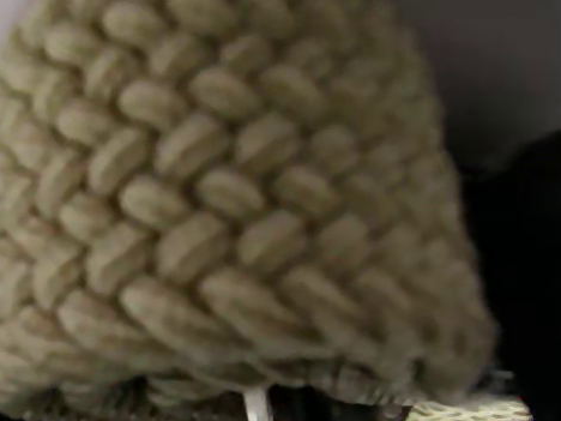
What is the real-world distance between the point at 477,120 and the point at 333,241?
0.05m

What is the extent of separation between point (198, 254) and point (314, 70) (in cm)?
1.8

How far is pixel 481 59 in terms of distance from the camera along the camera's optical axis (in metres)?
0.08

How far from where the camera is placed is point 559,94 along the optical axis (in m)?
0.09

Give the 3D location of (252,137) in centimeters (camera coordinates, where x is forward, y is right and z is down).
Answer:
(5.6, -0.3, -0.6)

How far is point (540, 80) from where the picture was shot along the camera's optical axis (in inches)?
3.46

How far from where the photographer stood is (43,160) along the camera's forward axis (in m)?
0.06

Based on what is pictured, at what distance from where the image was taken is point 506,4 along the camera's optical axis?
73 millimetres

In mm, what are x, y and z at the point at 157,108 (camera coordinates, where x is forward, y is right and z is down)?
(56, -10, -9)

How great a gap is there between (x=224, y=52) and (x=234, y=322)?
2.2cm

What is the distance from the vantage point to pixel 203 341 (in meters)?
0.05

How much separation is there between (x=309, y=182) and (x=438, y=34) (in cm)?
2.9

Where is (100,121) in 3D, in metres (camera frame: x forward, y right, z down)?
(0.057, -0.016, -0.008)

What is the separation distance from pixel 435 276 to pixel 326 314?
0.038 feet

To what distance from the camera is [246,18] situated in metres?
0.06

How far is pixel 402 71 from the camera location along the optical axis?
0.217 ft

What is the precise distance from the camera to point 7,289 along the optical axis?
57mm
